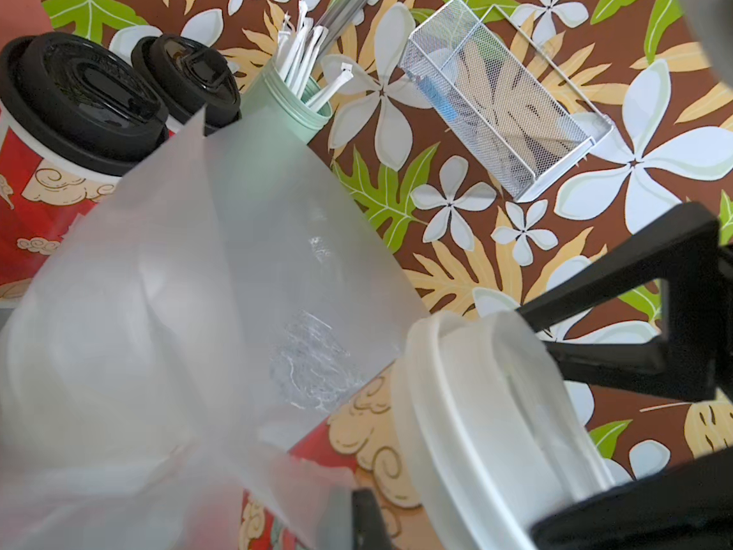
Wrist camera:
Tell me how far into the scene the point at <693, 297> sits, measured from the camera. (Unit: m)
0.150 metres.
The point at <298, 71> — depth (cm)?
58.5 centimetres.
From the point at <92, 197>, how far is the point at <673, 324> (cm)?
28.8 centimetres.
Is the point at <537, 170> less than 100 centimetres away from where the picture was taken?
Yep.
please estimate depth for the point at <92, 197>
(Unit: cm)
24.4 centimetres.
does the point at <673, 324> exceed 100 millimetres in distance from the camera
Yep.
